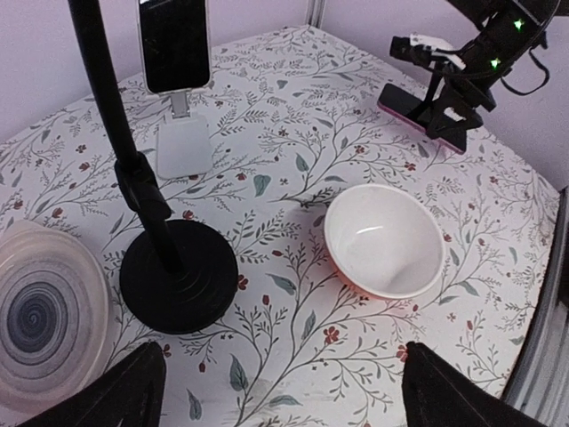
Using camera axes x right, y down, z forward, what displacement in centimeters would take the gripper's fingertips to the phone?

(-11.2, -23.2, 17.4)

